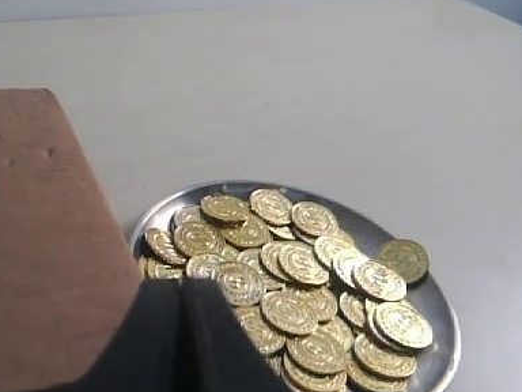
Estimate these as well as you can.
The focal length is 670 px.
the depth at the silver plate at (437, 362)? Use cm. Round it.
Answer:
roughly 38 cm
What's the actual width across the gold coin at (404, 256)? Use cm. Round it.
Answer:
roughly 3 cm
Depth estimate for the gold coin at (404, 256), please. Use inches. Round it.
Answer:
roughly 18 in
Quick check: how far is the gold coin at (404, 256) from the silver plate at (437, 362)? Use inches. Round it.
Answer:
roughly 3 in
